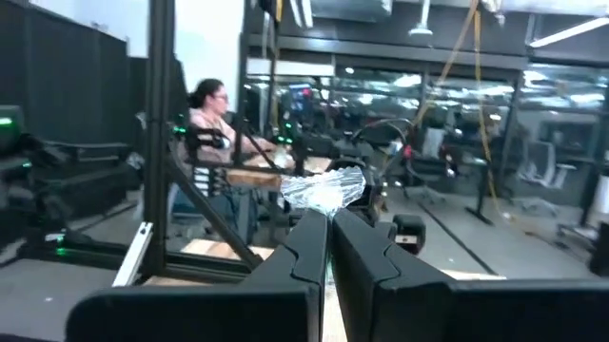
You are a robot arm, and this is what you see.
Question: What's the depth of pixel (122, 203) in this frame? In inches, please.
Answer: 30.6 in

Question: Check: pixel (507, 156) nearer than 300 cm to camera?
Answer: no

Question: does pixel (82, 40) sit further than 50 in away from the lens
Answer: yes

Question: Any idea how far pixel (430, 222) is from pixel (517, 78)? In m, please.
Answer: 2.377 m

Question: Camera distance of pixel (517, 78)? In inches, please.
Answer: 165.6 in

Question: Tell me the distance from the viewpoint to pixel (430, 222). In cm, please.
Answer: 378.6 cm

